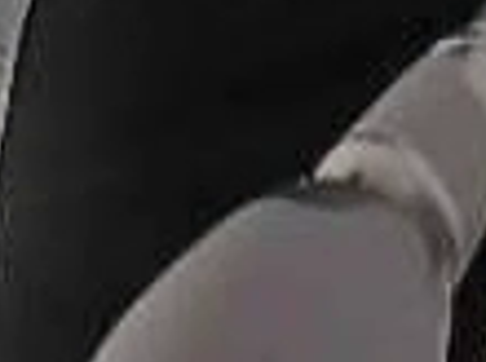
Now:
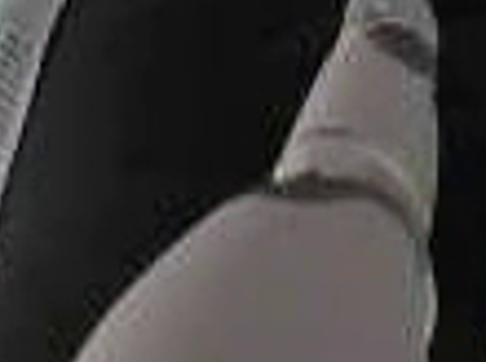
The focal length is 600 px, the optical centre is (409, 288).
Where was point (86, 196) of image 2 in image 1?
[72, 184]
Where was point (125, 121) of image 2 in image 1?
[105, 102]
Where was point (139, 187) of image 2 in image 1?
[124, 165]
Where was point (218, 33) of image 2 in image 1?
out of view
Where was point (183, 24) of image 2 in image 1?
out of view
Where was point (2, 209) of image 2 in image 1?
out of view
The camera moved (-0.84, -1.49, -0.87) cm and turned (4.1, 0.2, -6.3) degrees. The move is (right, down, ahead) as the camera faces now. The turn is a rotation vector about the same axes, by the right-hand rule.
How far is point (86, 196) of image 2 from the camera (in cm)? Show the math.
Same point in image 1: (72, 184)
Lens distortion: too large to triangulate
Depth ≈ 121.0 cm
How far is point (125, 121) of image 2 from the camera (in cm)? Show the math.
Same point in image 1: (105, 102)
Lens distortion: too large to triangulate
Depth ≈ 120.1 cm
